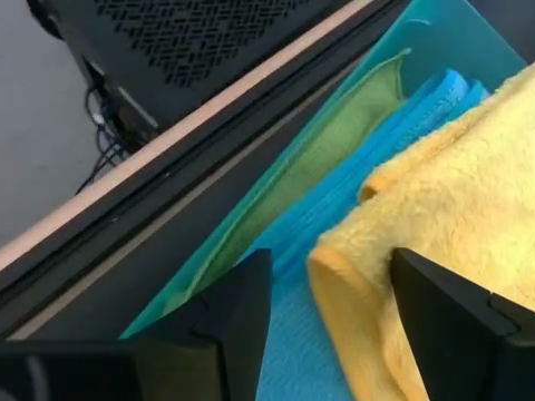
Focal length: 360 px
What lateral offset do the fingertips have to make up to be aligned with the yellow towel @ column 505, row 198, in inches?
Right: 2.6 inches.

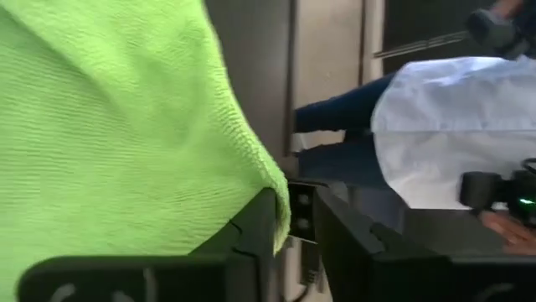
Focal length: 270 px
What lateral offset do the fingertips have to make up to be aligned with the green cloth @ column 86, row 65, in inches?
Left: 3.3 inches.

